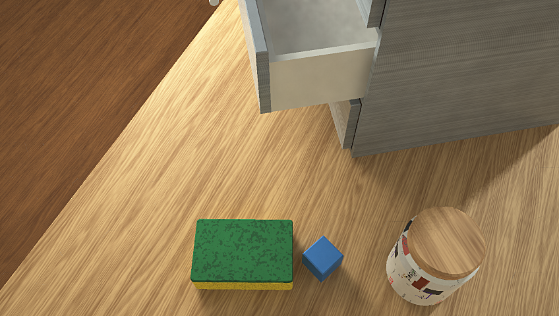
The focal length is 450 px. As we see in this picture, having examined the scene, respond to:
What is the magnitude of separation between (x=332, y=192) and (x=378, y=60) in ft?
0.63

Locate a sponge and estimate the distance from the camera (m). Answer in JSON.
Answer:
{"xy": [242, 254], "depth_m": 0.494}

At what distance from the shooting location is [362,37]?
550 millimetres

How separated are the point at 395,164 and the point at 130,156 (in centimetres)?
34.9

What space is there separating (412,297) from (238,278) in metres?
0.18

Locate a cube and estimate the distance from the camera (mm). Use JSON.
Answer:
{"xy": [322, 259], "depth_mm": 494}

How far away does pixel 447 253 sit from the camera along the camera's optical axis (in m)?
0.42

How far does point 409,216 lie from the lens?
553mm

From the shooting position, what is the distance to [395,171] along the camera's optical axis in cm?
58.5

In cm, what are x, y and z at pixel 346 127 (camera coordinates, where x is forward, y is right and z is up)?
(55.0, 8.1, 3.7)

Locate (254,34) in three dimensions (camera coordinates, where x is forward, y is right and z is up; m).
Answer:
(0.425, -0.024, 0.116)

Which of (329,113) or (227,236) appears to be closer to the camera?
(227,236)

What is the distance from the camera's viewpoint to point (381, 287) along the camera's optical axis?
1.670ft

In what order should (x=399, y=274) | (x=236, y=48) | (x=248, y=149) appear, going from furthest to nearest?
(x=236, y=48)
(x=248, y=149)
(x=399, y=274)

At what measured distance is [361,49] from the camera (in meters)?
0.44

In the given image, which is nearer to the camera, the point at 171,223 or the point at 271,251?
the point at 271,251

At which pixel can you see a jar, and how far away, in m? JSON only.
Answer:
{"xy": [435, 255], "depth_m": 0.416}

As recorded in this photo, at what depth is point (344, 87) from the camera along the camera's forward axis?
48.4 centimetres

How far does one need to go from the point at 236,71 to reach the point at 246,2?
0.23m

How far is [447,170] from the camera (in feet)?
1.92
